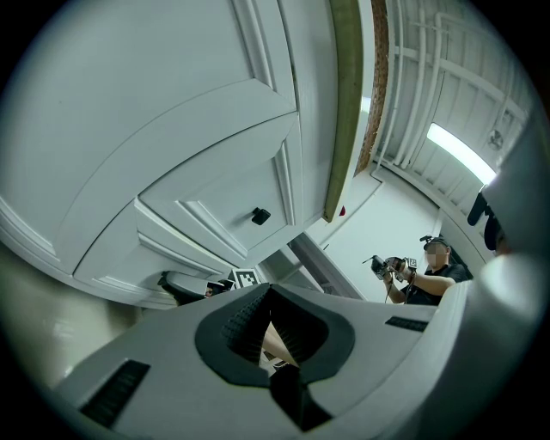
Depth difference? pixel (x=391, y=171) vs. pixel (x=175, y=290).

1335 mm.

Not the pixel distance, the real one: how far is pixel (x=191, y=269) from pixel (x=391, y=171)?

2493 mm.

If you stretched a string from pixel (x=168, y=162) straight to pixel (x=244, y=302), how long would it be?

144 mm.

